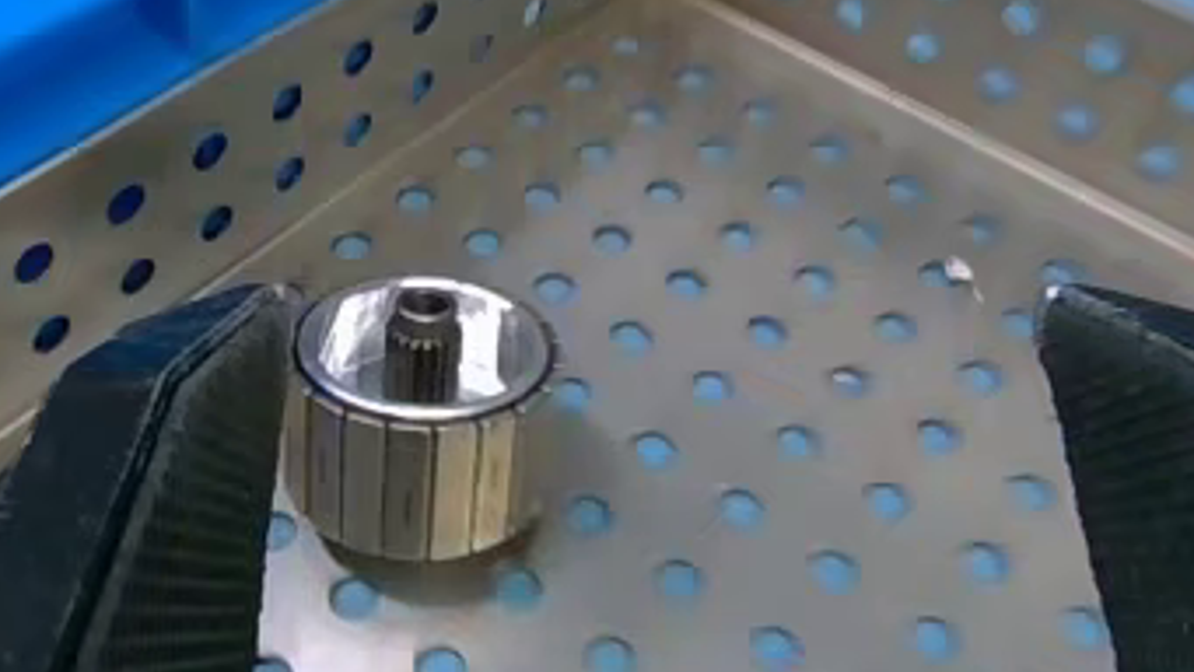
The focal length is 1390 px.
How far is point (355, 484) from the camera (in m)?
0.17
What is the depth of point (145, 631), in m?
0.07
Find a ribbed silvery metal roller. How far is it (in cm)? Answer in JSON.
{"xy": [428, 376], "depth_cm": 16.7}
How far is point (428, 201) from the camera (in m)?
0.22
